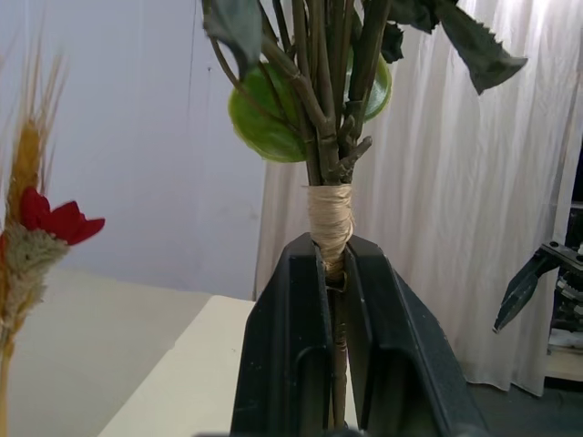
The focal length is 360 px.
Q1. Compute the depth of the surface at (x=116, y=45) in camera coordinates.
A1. About 86 cm.

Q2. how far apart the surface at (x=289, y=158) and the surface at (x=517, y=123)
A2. It comes to 155 cm.

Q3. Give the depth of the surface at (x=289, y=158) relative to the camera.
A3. I'd estimate 10 cm.

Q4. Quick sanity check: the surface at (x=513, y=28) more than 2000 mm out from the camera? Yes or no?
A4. no

